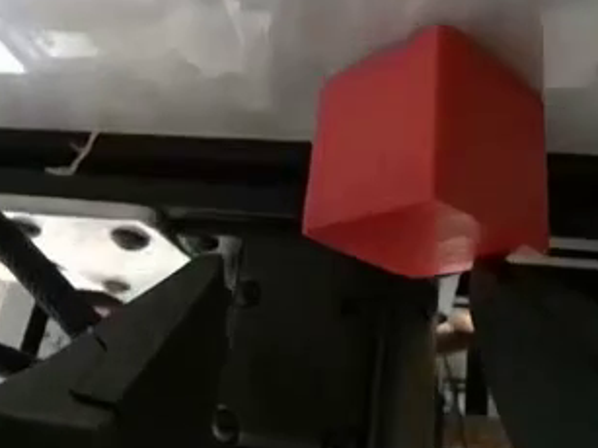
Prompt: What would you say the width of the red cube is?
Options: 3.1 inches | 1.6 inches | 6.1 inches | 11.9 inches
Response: 1.6 inches

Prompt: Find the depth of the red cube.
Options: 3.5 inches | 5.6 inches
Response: 3.5 inches

